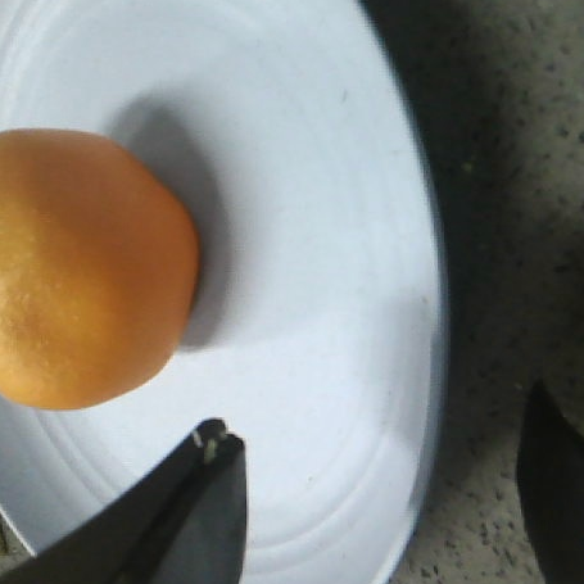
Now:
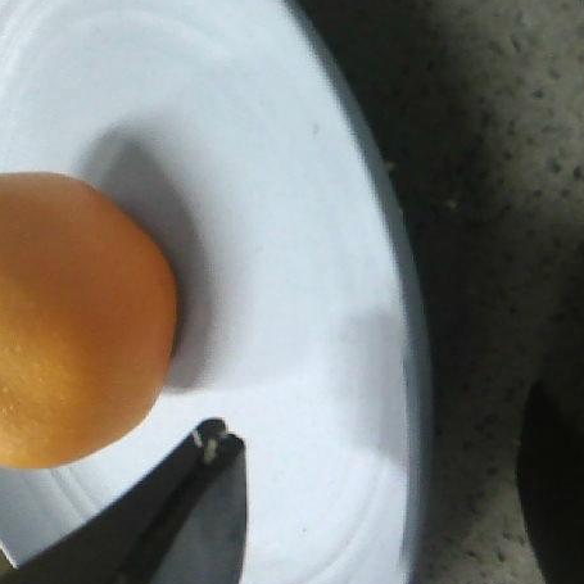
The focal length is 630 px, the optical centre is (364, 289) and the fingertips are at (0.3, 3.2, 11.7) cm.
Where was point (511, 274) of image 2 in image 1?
[519, 229]
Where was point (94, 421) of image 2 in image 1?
[122, 361]
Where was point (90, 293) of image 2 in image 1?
[125, 239]
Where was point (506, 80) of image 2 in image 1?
[521, 54]
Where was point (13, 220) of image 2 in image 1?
[56, 167]
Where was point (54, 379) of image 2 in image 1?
[89, 317]
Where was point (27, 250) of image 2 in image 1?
[70, 195]
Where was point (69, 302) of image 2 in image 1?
[107, 246]
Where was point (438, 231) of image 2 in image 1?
[452, 191]
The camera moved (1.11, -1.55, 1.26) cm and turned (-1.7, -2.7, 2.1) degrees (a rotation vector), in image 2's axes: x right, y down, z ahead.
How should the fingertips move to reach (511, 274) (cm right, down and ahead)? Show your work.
In image 1: (519, 229)
Lens distortion: small
Without the rotation = (519, 229) rotated by (1.7, 2.7, -2.1) degrees = (549, 203)
Shift in y = 203 - 274 = -71 px
Pixels from centre = 203 - 289 = -86 px
Depth = (focal length · move down - pixels from centre · move ahead) / shift = (630 · (-1.55) - (-86) · 1.26) / (-71) = (-976.5 - (-108.36)) / (-71) = -868.14 / (-71) = 12.2 cm
Right of the camera = (x - centre x) · depth / focal length = (511 - 364) · 12.2 / 630 = 2.8 cm
Down from the camera = (y - centre y) · depth / focal length = (274 - 289) · 12.2 / 630 = -0.3 cm
Offset = (right, down, depth) - fingertips = (2.8, -0.3, 12.2) - (0.3, 3.2, 11.7) = (2.5, -3.5, 0.5) cm
Is that point where the fingertips would close? no
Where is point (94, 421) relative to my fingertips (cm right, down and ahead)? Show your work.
In image 1: (122, 361)
Lens distortion: small
Without the rotation = (122, 361) rotated by (1.7, 2.7, -2.1) degrees = (159, 349)
Shift in y = 349 - 421 = -72 px
Pixels from centre = 349 - 289 = 60 px
Depth = (focal length · move down - pixels from centre · move ahead) / shift = (630 · (-1.55) - 60 · 1.26) / (-72) = (-976.5 - 75.6) / (-72) = -1052.1 / (-72) = 14.6 cm
Right of the camera = (x - centre x) · depth / focal length = (94 - 364) · 14.6 / 630 = -6.3 cm
Down from the camera = (y - centre y) · depth / focal length = (421 - 289) · 14.6 / 630 = 3.1 cm
Offset = (right, down, depth) - fingertips = (-6.3, 3.1, 14.6) - (0.3, 3.2, 11.7) = (-6.6, -0.1, 2.9) cm
Is that point where the fingertips would close? no
